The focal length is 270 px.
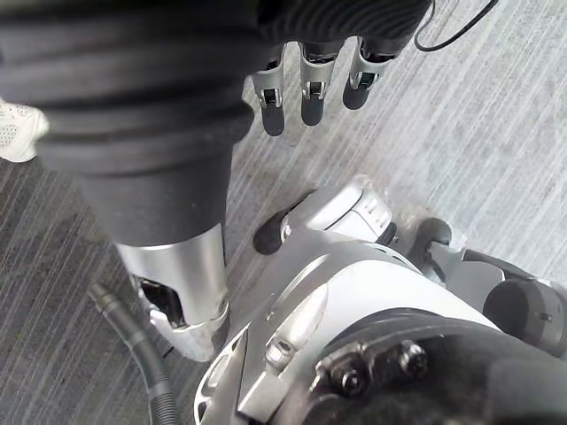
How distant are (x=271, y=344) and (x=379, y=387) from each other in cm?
4.3

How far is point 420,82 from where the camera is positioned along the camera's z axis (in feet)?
1.87

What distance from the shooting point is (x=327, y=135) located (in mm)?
587

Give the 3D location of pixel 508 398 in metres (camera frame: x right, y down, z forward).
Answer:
(0.053, 0.041, 0.060)

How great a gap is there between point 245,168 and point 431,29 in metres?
0.49

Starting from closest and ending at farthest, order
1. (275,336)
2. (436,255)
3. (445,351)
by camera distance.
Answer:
(445,351) < (275,336) < (436,255)

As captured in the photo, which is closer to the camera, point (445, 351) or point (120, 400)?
point (445, 351)

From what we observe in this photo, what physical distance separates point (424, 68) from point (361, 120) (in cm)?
16.9

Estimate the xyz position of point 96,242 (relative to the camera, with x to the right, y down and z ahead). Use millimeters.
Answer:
(-431, 46, 638)

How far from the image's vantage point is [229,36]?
4.6 centimetres

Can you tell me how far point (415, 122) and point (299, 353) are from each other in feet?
2.02

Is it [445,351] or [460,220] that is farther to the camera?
[460,220]

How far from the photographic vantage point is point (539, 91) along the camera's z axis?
21.91 inches

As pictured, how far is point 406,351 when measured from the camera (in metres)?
0.07

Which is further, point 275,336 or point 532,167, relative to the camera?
point 532,167

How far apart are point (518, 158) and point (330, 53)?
0.65m

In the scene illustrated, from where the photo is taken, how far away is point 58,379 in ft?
2.21

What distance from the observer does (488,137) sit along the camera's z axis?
0.57 m

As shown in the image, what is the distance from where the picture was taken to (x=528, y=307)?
273mm

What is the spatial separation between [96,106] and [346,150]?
0.59 metres

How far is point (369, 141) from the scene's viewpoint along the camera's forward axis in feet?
1.91

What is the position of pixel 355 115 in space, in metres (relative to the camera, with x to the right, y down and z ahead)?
(0.172, -0.233, 0.581)

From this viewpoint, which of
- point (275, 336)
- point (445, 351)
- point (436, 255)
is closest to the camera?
point (445, 351)
